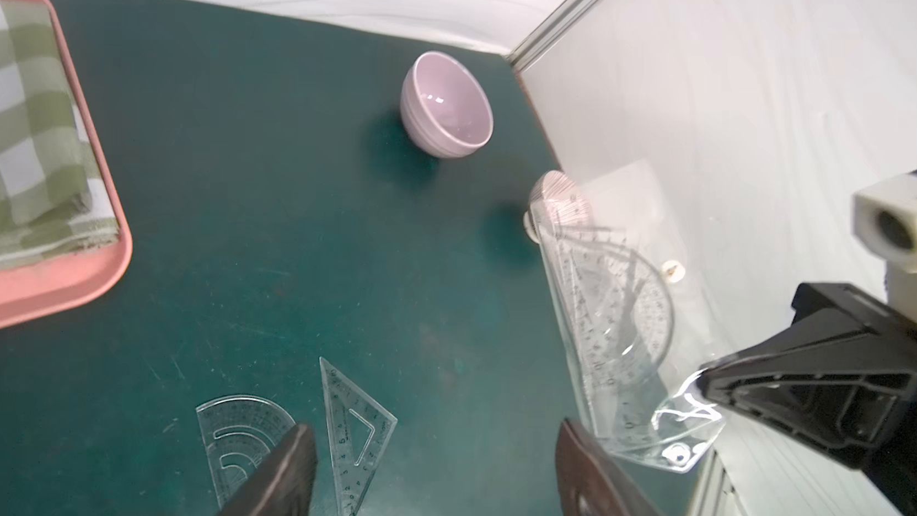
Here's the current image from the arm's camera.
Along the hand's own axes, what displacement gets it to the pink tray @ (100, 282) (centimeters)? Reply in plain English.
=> The hand-frame displacement from the fingertips to the pink tray @ (100, 282) is 19.8 centimeters to the left, 3.4 centimeters down and 12.3 centimeters forward.
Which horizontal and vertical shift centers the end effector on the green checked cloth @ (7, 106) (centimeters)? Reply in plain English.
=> Shift it 24.9 centimeters to the left and 5.4 centimeters up.
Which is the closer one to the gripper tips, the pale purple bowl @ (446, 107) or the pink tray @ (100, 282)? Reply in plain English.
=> That's the pink tray.
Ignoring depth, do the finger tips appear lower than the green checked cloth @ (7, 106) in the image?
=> Yes.
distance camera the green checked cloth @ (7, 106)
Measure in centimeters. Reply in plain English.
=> Somewhere near 21.6 centimeters.
